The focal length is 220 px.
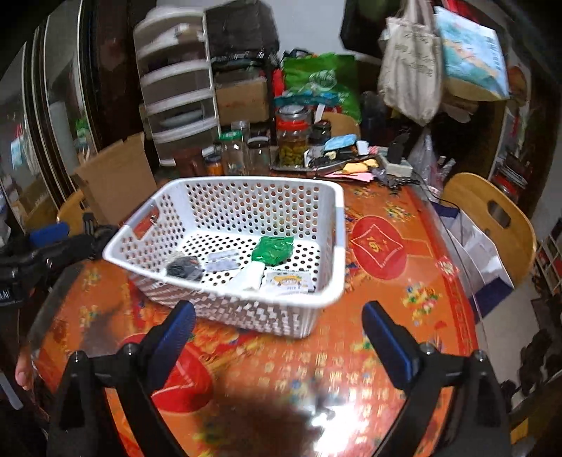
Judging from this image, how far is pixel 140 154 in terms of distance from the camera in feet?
1.65

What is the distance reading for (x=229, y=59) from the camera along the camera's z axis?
71.6 cm

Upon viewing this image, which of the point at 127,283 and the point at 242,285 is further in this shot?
the point at 127,283

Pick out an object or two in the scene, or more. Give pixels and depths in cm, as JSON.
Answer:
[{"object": "basket", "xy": [246, 299], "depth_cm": 17.6}, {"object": "cartoon-printed packet", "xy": [288, 281], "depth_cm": 29.5}, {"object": "green pouch", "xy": [272, 249], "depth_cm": 35.7}]

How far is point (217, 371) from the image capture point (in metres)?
0.23

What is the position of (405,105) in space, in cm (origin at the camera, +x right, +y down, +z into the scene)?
(45.0, -47.8, 54.9)

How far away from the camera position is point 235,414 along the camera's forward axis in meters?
0.19

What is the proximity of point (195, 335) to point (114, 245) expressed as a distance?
17.4 centimetres

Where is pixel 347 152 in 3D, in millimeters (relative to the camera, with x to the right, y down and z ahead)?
(202, -257, 564)

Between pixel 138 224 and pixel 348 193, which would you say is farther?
pixel 348 193

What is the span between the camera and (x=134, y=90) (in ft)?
2.60

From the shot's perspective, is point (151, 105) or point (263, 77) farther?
point (263, 77)

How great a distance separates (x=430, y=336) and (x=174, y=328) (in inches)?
12.76

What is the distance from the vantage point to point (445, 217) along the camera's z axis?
1.645 ft

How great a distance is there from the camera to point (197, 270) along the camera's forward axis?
33.1 cm

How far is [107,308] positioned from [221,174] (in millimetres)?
463

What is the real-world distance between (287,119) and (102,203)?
555 mm

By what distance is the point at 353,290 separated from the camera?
313 mm
